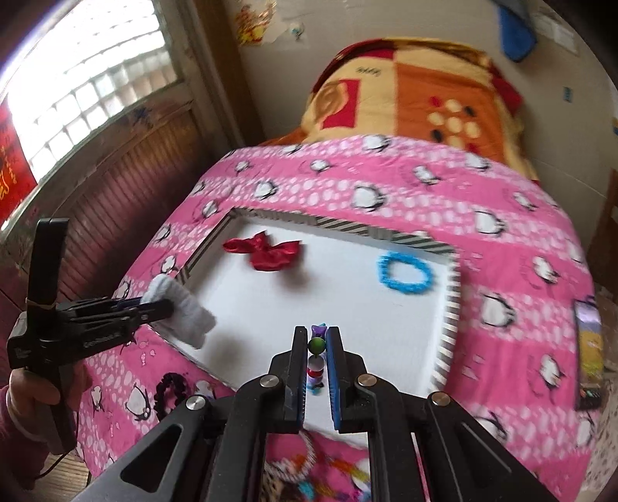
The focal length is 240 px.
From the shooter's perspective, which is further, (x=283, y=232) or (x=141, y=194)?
(x=141, y=194)

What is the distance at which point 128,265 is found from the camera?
1.622ft

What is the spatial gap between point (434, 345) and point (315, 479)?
0.17m

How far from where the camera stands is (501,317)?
20.9 cm

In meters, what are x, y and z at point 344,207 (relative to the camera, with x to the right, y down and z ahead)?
(0.051, -0.103, 0.352)

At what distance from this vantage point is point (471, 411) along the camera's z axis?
164 mm

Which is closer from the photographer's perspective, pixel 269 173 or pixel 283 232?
pixel 283 232

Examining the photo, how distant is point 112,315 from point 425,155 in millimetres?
483

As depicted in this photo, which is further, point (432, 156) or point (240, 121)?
point (240, 121)

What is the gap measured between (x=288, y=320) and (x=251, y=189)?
0.29 metres

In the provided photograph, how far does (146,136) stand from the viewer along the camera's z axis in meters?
0.42

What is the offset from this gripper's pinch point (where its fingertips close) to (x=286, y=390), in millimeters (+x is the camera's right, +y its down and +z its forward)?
(-9, 3, -56)

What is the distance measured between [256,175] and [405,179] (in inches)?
11.59

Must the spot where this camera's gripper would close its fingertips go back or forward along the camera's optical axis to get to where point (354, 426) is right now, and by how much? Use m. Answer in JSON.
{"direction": "back", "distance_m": 0.067}

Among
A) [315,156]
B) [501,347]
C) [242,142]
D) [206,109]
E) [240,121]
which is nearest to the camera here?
[501,347]

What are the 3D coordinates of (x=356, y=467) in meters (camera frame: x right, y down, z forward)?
(0.041, 0.175, 0.160)

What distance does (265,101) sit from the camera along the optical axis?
0.66 m

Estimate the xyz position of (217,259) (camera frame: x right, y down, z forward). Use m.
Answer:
(-0.142, -0.022, 0.343)

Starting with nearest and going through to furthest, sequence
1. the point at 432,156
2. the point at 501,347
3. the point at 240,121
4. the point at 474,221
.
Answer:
the point at 501,347
the point at 474,221
the point at 432,156
the point at 240,121

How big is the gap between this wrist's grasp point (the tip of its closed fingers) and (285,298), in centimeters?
15.5

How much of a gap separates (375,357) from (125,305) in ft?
0.86

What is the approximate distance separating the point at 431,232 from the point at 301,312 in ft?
0.68

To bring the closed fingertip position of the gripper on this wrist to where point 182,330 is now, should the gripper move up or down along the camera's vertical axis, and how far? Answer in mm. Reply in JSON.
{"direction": "down", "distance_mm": 21}

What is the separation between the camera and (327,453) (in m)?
0.17

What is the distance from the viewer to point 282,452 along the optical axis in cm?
17.9

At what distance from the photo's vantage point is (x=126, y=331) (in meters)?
0.14

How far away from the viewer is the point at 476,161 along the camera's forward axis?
1.044 ft
